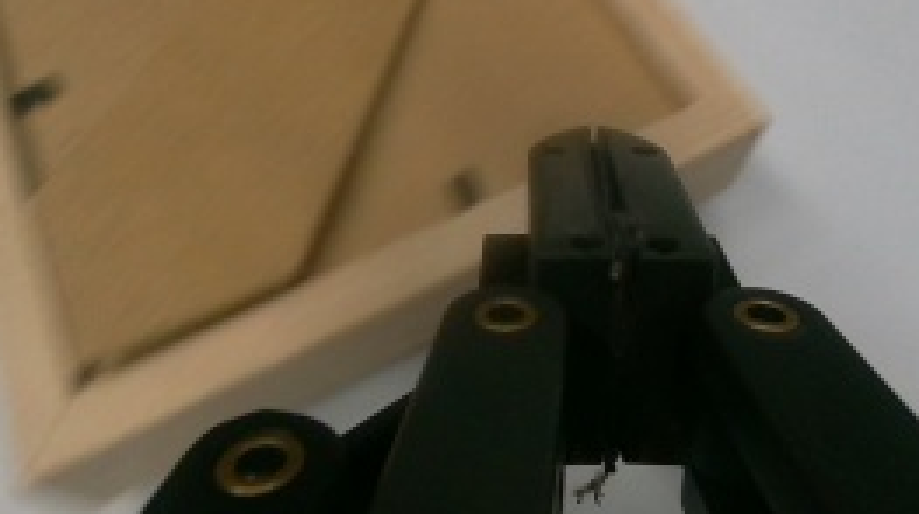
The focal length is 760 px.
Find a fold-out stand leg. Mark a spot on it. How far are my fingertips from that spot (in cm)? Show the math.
Where the fingertips would meet: at (576, 204), depth ≈ 11.2 cm
Fold-out stand leg: at (249, 92), depth ≈ 12.5 cm
Forward = object depth − fingertip depth = 12.5 − 11.2 = 1.3 cm
Right of the fingertips ≈ -5.2 cm
Down from the fingertips ≈ -1.8 cm
Total distance = √(forward² + right² + down²) = √(1.3² + (-5.2)² + (-1.8)²) = 5.7 cm
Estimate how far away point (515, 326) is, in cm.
6.9
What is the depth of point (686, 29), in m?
0.14
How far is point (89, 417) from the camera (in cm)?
9.9
